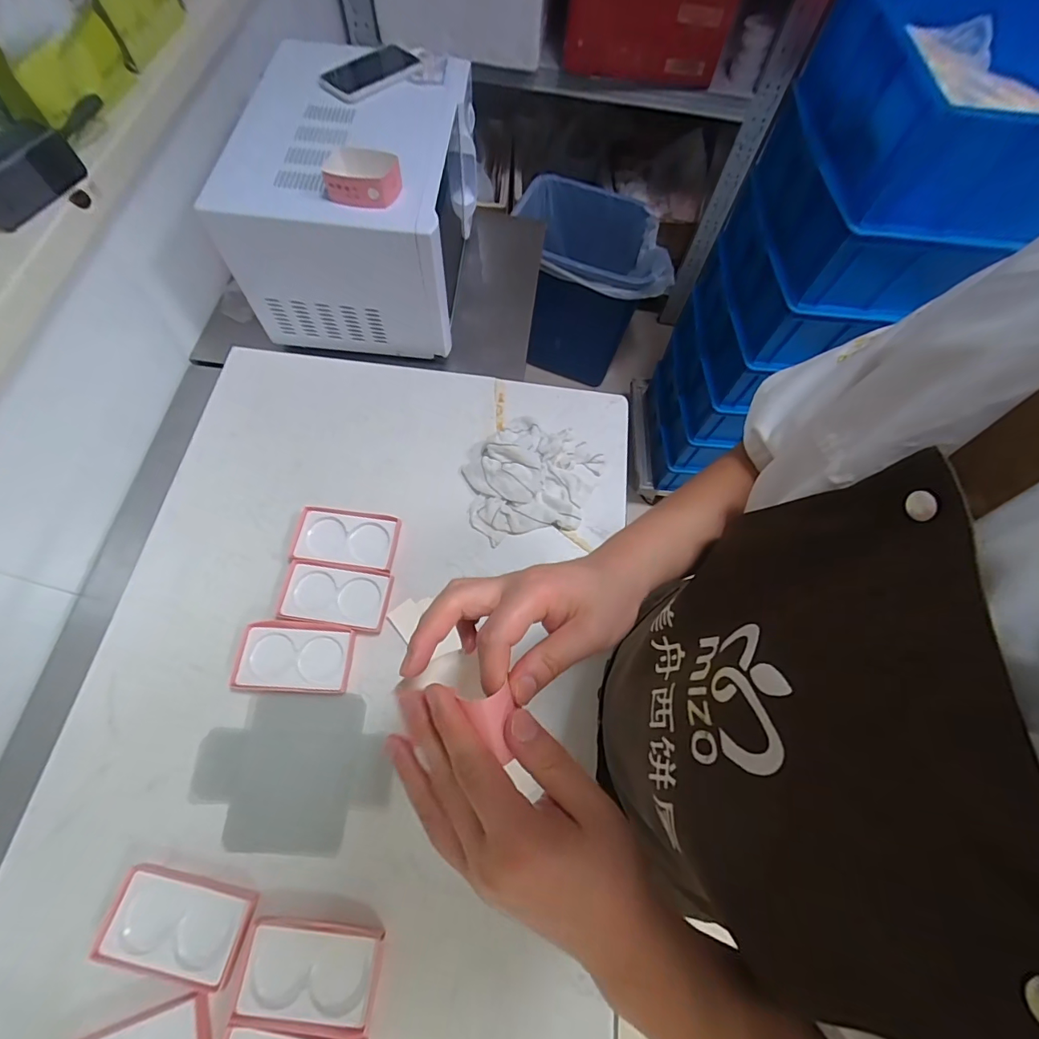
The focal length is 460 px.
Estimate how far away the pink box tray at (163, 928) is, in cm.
50.8
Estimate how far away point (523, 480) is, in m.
0.717
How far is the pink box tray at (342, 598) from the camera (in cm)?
65.8
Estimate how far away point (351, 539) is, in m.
0.679
